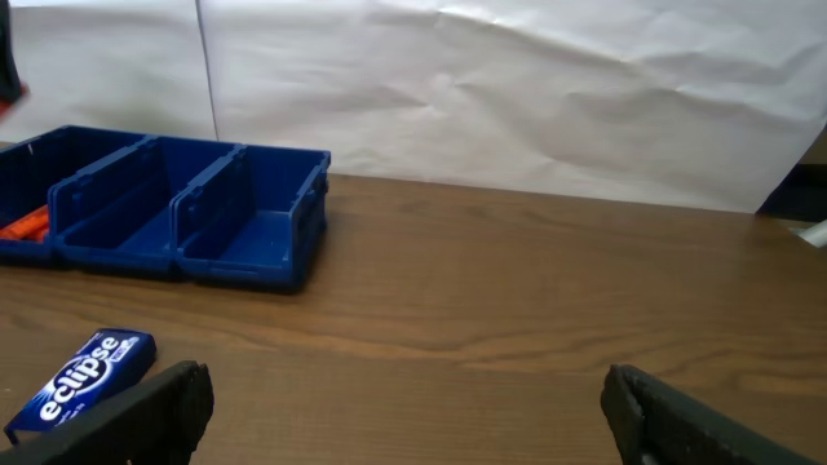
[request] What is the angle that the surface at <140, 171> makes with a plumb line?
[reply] 2 degrees
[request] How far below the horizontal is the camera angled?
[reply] 30 degrees
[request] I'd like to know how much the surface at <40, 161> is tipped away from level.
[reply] 87 degrees
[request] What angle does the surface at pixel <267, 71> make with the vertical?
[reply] 1 degree
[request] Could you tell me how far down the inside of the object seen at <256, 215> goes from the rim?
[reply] 8.1 centimeters
